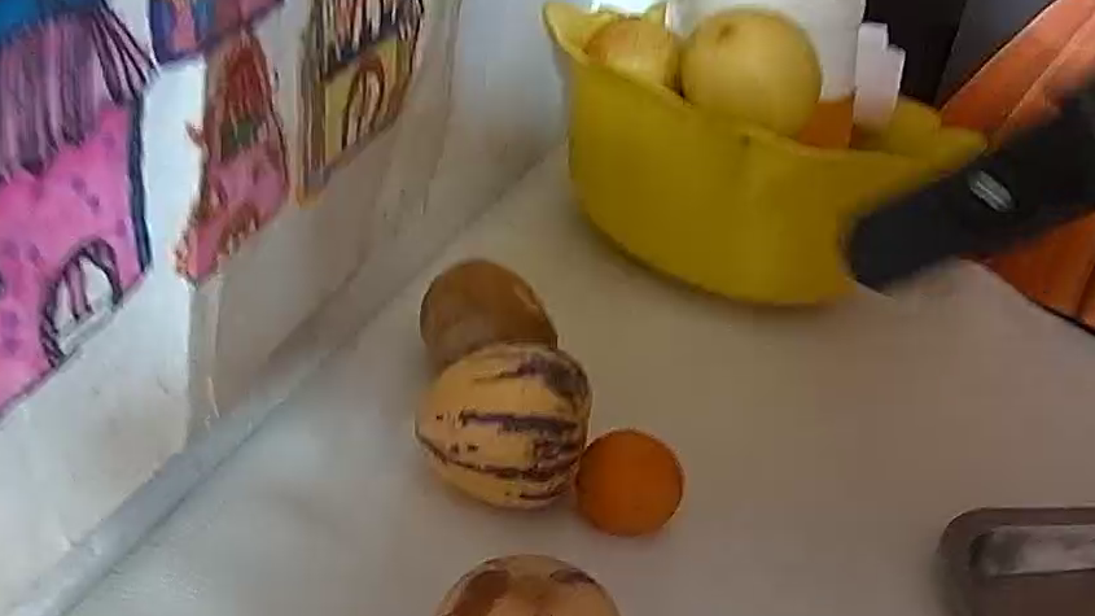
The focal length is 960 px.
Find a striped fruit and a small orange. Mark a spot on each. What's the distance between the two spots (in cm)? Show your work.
Striped fruit: pixel (502, 420), depth ≈ 27.3 cm
Small orange: pixel (631, 485), depth ≈ 28.8 cm
Difference in the image plane ≈ 4.5 cm
Depth difference = 28.8 - 27.3 = 1.5 cm
Straight-line distance = √(difference in the image plane² + depth difference²) = √(4.5² + 1.5²) = 4.7 cm
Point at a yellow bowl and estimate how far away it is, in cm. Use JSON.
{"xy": [732, 209], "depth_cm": 38.5}
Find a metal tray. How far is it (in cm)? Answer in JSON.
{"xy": [1020, 572], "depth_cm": 30.9}
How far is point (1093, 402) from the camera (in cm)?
43.5
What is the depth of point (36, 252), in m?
0.173
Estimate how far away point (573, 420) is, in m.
0.278
